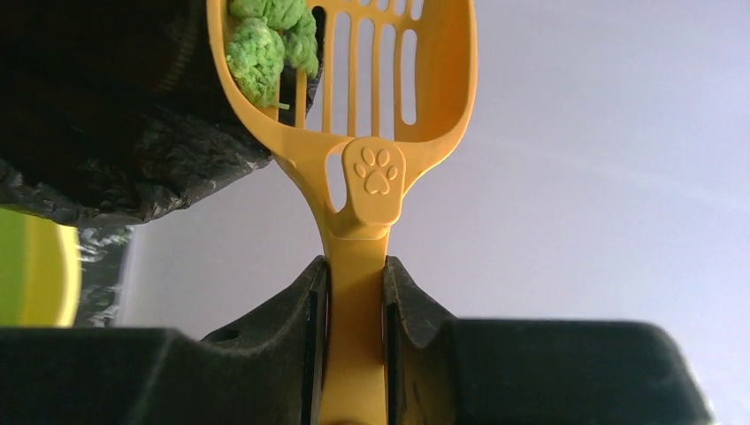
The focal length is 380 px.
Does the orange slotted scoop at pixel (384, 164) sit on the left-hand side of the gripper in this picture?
no
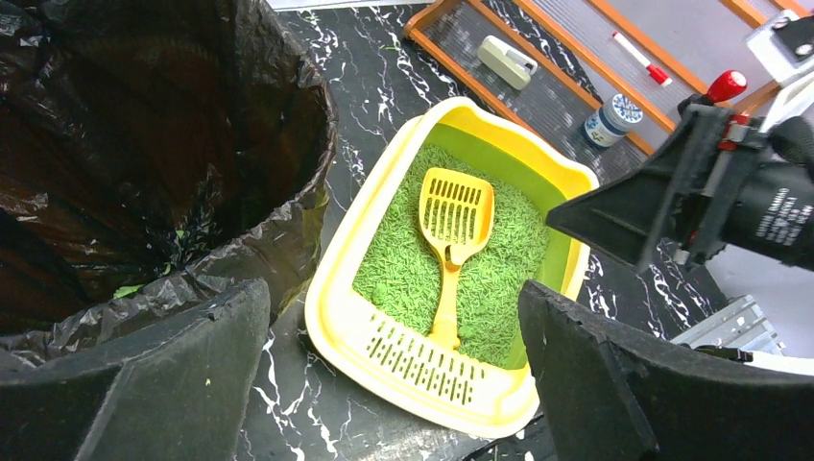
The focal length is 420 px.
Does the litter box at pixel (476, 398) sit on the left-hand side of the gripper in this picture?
no
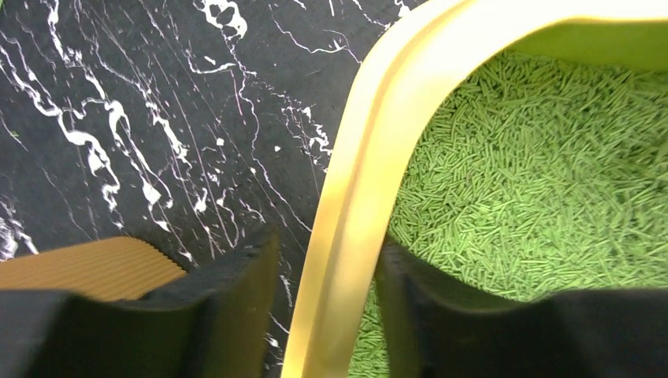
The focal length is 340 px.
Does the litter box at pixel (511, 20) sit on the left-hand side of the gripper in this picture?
no
